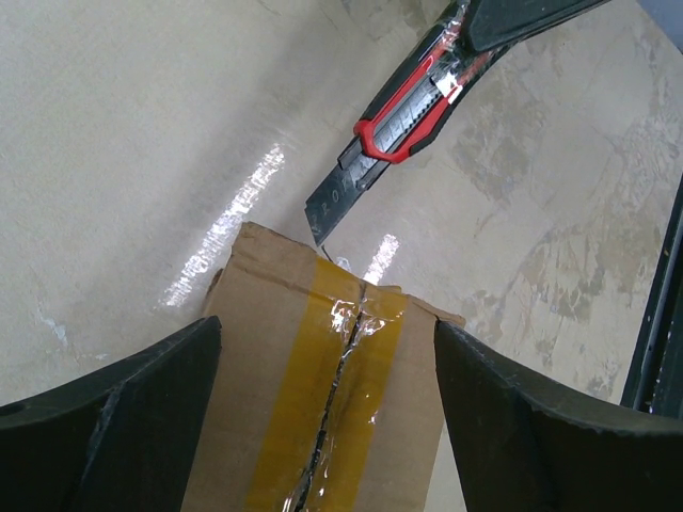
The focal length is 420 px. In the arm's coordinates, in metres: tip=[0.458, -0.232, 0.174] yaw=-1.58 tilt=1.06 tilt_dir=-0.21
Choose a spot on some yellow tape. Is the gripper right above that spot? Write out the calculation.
Yellow tape: pixel (333, 308)
Going straight down, the gripper lands at: (311, 328)
Offset right in the picture ~ 0.009 m
Offset up in the picture ~ 0.008 m
Picture right, in the arm's axes = (cos(yaw), sin(yaw)) = (cos(-1.58), sin(-1.58)) = (-0.009, -1.000)
Picture up, in the arm's axes = (-sin(yaw), cos(yaw)) = (1.000, -0.009)
Move = offset right * picture right + offset up * picture up = 0.009 * (-0.009, -1.000) + 0.008 * (1.000, -0.009) = (0.008, -0.009) m
Target = tip + move = (0.458, -0.232) + (0.008, -0.009) = (0.466, -0.241) m
Distance to move = sqrt(0.008**2 + (-0.009)**2) = 0.012 m
Lined up (within 0.02 m)? 0.012 < 0.02, so yes
